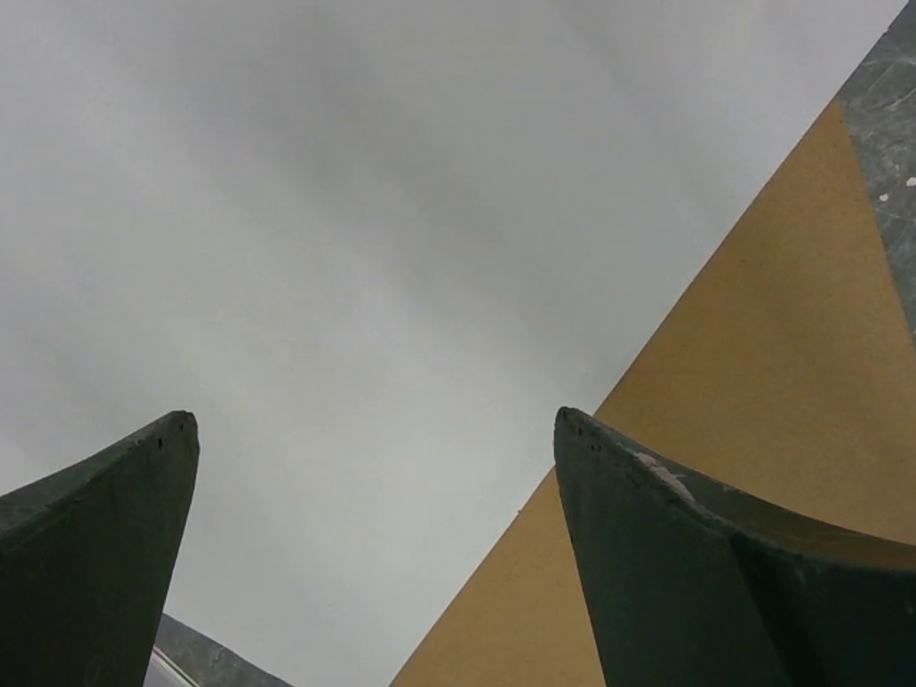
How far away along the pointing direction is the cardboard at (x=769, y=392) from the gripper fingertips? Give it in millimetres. 40 mm along the approach axis.
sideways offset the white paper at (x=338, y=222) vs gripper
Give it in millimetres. My estimate is 12 mm to the left.
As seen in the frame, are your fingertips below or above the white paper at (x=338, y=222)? In the frame, the fingertips are below the white paper at (x=338, y=222).
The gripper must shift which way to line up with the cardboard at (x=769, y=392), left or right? For the cardboard at (x=769, y=392), it's right.
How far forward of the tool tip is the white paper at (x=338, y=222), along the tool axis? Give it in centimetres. Approximately 9.5 cm.
